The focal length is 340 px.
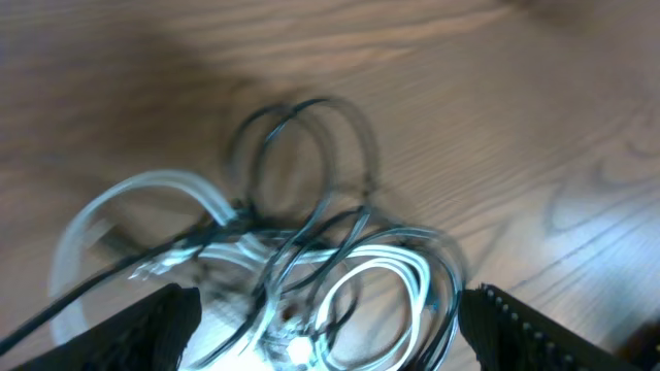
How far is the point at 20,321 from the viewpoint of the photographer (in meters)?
0.19

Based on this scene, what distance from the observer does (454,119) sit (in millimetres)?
312

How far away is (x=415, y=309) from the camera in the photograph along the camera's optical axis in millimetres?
277

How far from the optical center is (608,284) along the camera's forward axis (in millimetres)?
359

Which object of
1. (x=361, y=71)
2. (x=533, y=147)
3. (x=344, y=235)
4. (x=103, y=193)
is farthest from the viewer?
(x=533, y=147)

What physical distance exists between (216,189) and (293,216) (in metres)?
0.06

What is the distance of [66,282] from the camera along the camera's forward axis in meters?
0.20

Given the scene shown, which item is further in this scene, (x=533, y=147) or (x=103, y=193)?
(x=533, y=147)

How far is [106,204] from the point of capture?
21.0 cm

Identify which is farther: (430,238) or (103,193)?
(430,238)

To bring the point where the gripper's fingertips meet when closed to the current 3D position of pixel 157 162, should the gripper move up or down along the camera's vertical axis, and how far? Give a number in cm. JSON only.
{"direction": "up", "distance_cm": 5.0}

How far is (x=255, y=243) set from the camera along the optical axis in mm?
239

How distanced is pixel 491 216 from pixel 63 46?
0.36 m

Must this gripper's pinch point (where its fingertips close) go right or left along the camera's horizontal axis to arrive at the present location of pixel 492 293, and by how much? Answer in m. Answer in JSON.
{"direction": "right", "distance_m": 0.043}

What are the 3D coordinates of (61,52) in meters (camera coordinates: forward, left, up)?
(0.210, 0.172, 0.085)

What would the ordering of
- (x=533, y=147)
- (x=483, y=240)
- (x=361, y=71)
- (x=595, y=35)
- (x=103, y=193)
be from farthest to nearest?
(x=595, y=35) → (x=533, y=147) → (x=483, y=240) → (x=361, y=71) → (x=103, y=193)

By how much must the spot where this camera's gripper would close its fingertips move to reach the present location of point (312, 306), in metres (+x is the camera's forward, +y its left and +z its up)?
(0.153, 0.014, -0.055)

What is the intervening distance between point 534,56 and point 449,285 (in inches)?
10.46

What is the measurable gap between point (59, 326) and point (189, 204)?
0.10 meters

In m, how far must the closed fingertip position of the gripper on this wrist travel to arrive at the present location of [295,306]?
0.16

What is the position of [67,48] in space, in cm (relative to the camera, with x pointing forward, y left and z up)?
(21.2, 16.9, 8.8)

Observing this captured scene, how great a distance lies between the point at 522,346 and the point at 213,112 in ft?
0.74

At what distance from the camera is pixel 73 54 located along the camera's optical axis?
0.21 metres

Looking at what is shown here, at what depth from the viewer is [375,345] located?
10.29 inches

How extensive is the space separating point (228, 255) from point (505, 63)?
0.33 m

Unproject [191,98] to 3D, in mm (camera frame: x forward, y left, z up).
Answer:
(234, 99, 62)

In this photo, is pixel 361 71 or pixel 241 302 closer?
pixel 241 302
